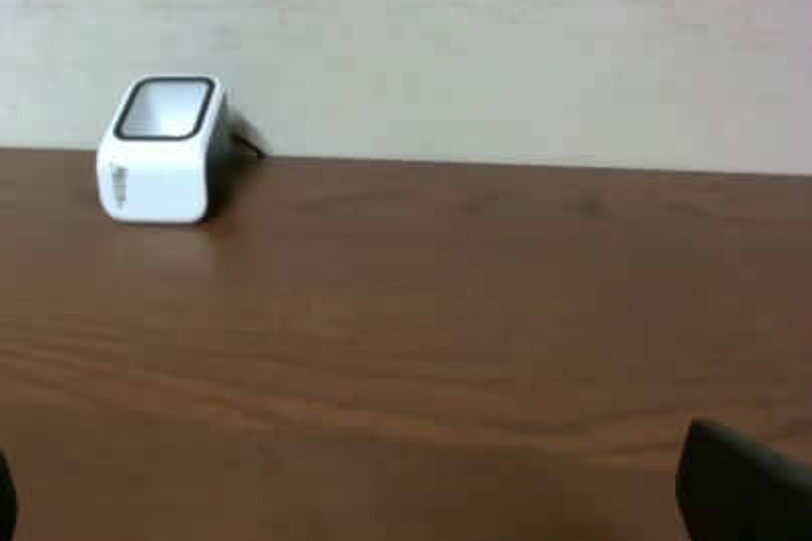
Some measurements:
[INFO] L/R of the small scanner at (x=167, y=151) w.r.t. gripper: left
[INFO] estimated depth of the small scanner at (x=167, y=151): 19 inches
